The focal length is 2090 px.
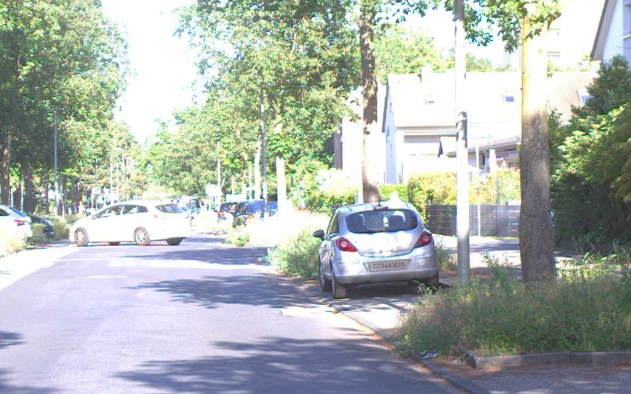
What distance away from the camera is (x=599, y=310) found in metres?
19.9

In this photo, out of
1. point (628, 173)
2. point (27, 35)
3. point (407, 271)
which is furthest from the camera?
point (27, 35)

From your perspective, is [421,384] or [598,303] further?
[598,303]

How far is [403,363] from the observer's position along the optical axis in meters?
20.3

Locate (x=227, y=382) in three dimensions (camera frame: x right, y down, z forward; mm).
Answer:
(-725, 1523, 17308)

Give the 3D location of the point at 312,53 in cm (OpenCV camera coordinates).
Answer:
(-11, -454, 6652)

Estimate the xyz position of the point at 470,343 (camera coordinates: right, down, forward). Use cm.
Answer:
(152, 143, 2062)

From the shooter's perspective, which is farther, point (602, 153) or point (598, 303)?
point (602, 153)

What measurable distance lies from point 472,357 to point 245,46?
49942 mm

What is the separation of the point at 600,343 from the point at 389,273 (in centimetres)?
1371

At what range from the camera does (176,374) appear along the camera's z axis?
58.8 feet

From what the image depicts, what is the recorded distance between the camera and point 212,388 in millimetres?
16639

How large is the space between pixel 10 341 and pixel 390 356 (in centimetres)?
418

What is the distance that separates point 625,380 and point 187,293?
611 inches

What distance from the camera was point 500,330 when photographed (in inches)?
783

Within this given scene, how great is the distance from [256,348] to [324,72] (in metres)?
46.1

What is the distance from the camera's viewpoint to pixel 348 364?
19808 millimetres

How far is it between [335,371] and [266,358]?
3.91 ft

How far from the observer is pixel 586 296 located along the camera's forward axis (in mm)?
19990

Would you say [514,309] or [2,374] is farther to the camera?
[514,309]

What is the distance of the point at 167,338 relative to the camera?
22.4 metres

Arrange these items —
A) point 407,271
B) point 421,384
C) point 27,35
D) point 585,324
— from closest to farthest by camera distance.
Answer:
point 421,384 < point 585,324 < point 407,271 < point 27,35

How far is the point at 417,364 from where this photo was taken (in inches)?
804
